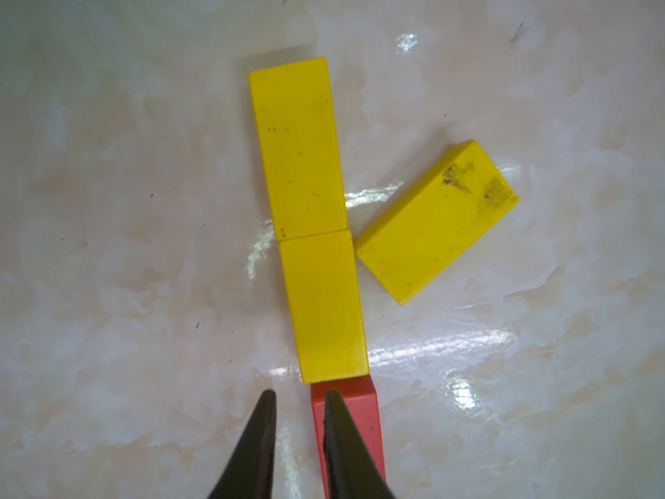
Operator: If I want the jaws centered on the red block seen at x=365, y=415 vertically in the wrist view, how far up or down do I go?
Robot: 0.030 m down
Operator: Check whether the red block seen at x=365, y=415 lies right of the TCP.
Robot: Yes
